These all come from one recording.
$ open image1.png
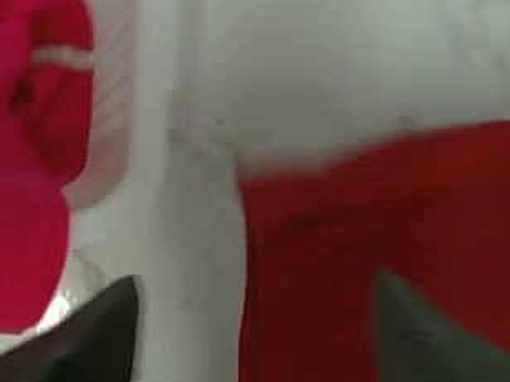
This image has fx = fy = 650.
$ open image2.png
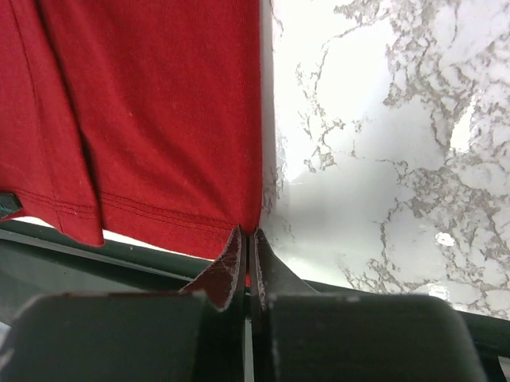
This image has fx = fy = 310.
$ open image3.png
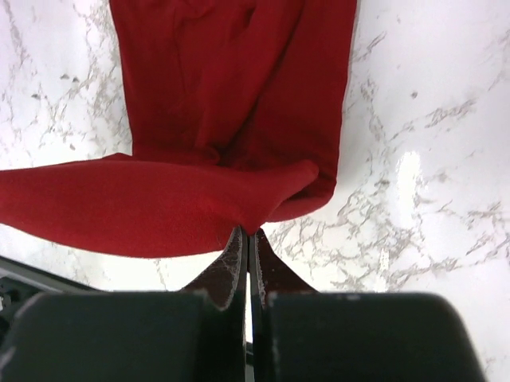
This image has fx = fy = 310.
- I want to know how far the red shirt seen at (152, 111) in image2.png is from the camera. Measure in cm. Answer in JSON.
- {"answer_cm": 14.6}
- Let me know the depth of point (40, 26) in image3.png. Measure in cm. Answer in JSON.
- {"answer_cm": 39.6}
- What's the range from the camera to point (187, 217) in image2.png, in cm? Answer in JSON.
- {"answer_cm": 16.0}
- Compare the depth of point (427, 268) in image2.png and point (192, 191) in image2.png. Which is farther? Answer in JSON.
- {"answer": "point (192, 191) in image2.png"}
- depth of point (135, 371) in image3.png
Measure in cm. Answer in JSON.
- {"answer_cm": 2.9}
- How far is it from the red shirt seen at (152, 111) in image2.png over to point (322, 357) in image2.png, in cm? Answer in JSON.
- {"answer_cm": 13.9}
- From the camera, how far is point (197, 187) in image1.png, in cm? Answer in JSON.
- {"answer_cm": 35.7}
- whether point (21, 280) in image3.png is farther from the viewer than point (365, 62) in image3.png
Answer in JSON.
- {"answer": true}
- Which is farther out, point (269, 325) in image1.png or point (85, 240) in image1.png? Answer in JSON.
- {"answer": "point (269, 325) in image1.png"}
